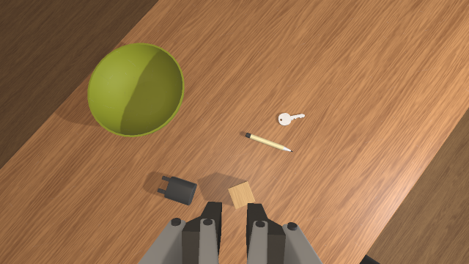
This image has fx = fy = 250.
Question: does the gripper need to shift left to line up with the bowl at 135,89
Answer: yes

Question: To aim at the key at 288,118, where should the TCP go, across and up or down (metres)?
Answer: right: 0.091 m and up: 0.011 m

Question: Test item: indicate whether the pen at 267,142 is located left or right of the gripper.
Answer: right

